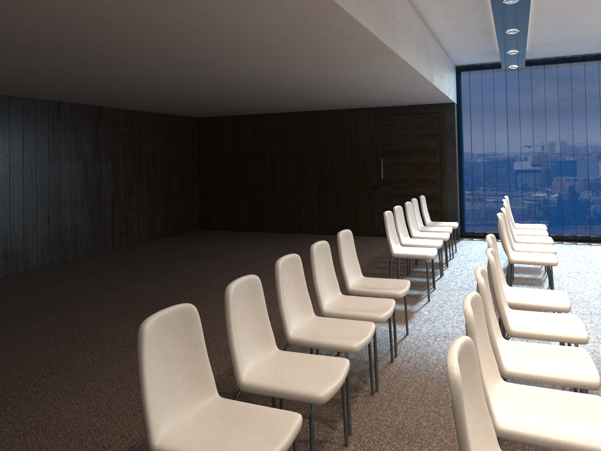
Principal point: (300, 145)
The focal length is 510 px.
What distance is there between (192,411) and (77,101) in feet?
22.4

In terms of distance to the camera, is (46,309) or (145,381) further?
(46,309)

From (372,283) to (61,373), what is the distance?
245 centimetres

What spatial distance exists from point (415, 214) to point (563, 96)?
369 centimetres

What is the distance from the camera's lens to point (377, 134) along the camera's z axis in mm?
9795

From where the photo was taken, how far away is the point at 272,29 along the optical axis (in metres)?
3.79

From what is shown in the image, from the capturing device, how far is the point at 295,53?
4.64 metres

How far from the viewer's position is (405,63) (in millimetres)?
5252

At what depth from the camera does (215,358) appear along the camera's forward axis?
392cm

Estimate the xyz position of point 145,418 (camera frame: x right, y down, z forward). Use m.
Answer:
(-0.57, 1.00, 1.89)

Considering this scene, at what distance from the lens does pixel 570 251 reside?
7.93 metres

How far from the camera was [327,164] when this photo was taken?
10.1m

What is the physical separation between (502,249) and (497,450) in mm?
6904

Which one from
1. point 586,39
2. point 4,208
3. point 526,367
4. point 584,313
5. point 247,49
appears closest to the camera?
point 526,367

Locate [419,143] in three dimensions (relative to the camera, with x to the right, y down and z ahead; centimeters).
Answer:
(219, -4, 948)

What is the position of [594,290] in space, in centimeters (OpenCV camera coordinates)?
(321, 158, 561)

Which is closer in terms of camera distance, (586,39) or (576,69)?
(586,39)

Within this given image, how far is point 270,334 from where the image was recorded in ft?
9.10

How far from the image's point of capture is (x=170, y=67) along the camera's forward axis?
5.21 m

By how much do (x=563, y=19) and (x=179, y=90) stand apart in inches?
195

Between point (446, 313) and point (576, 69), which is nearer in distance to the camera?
point (446, 313)

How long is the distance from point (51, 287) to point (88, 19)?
4170mm

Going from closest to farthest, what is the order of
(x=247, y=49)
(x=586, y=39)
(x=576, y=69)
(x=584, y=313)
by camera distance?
1. (x=247, y=49)
2. (x=584, y=313)
3. (x=586, y=39)
4. (x=576, y=69)
